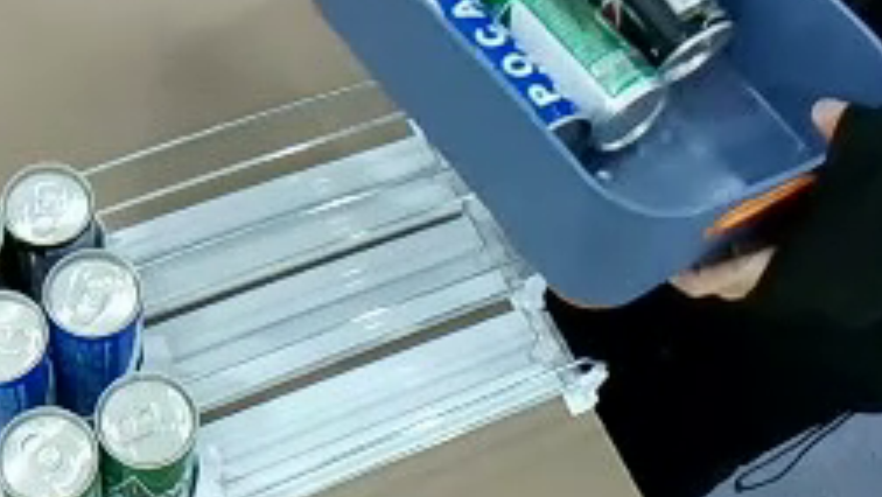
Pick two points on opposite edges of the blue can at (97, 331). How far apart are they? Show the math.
Actual size ≈ 4.5 cm
Opposite edges: (55, 338), (142, 325)
Size in the image = √((142 − 55)² + (338 − 325)²) = 88 px
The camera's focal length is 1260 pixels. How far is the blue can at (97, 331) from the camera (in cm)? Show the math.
Distance from the camera = focal length × actual size ÷ size in the image = 1260 × 4.5 ÷ 88 = 64.4 cm
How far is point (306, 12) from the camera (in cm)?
90.4
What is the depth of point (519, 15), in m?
0.600
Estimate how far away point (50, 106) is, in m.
0.832
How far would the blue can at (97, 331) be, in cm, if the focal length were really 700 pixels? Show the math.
Distance from the camera = focal length × actual size ÷ size in the image = 700 × 4.5 ÷ 88 = 35.8 cm
